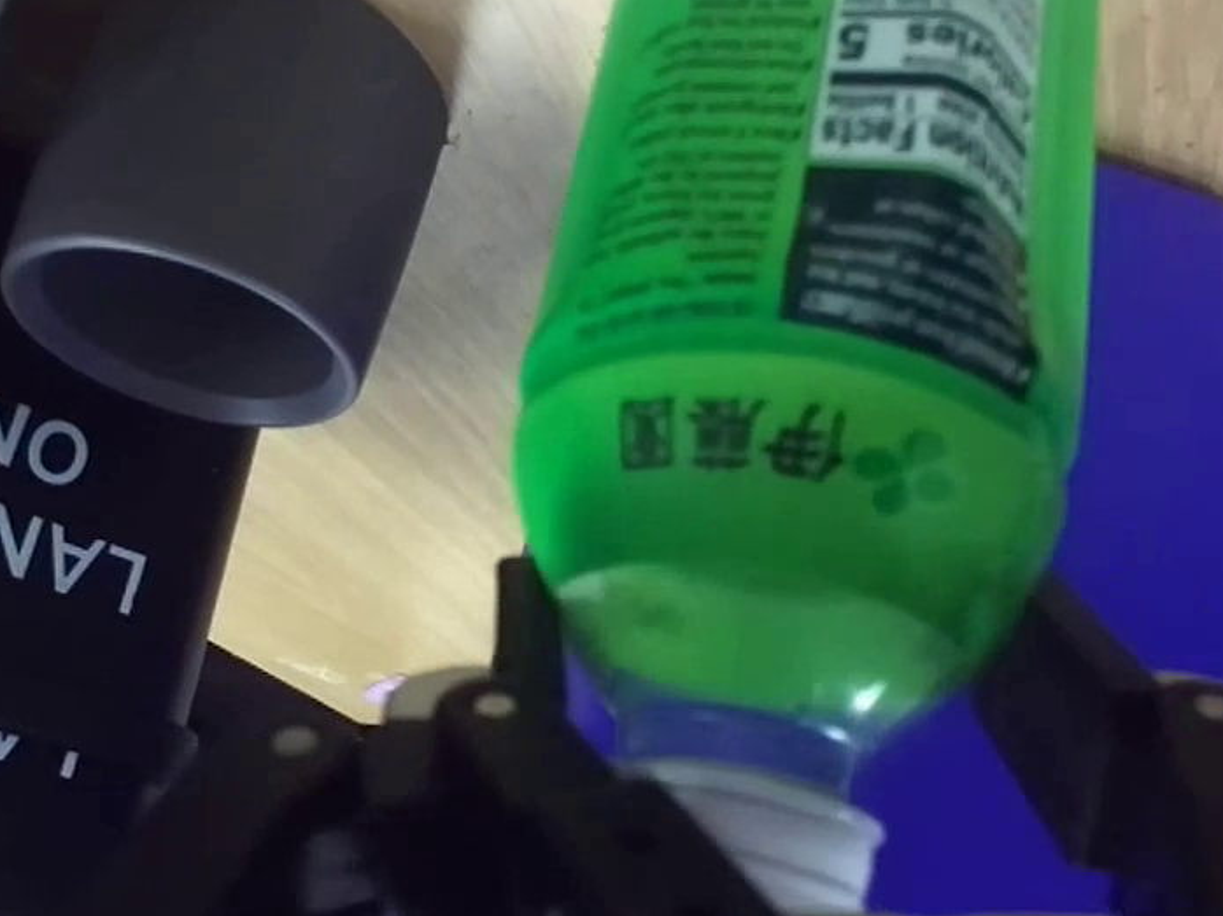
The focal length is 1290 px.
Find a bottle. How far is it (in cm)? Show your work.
Position in the image: (808, 347)
Opposite edges: (539, 321), (1082, 378)
Size in pixels = √((1082 − 539)² + (378 − 321)²) = 546 px
Real size ≈ 6.1 cm
Distance = focal length × real size / size in pixels = 1290 × 6.1 / 546 = 14.4 cm
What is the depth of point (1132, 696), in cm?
13.0
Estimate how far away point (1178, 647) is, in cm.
23.8
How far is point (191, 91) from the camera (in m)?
0.28
